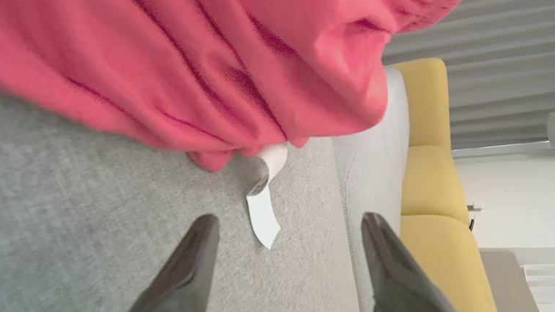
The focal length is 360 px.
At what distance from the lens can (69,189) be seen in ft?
0.323

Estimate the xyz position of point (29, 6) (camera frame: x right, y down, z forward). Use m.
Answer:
(-0.057, -0.034, 0.085)

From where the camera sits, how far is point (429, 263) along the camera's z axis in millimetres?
1288

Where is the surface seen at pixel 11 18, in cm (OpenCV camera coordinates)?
(-6.1, -3.2, 8.5)

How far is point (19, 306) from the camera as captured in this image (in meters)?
0.082

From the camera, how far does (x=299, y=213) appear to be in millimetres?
242

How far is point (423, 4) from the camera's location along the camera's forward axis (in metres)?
0.149

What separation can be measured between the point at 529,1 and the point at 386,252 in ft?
12.804

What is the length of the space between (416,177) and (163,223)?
7.255 feet

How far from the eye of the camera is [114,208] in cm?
11.0

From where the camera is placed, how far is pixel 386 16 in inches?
5.28

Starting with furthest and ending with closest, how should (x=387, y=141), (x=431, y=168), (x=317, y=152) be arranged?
(x=431, y=168) > (x=387, y=141) > (x=317, y=152)

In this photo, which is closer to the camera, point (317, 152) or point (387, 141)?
point (317, 152)

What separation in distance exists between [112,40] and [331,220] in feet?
0.850

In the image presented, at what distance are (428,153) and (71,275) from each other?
270.3 centimetres

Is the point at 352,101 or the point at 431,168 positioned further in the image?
the point at 431,168

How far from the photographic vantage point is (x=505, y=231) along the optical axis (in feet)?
6.323

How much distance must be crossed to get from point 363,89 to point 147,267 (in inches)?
3.89

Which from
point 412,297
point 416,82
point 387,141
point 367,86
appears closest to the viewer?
point 412,297

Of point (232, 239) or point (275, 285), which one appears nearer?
point (232, 239)

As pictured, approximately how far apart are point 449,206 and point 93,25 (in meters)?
1.891

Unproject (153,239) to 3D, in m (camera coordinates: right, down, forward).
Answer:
(-0.043, 0.029, 0.121)

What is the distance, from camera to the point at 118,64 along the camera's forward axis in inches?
3.91
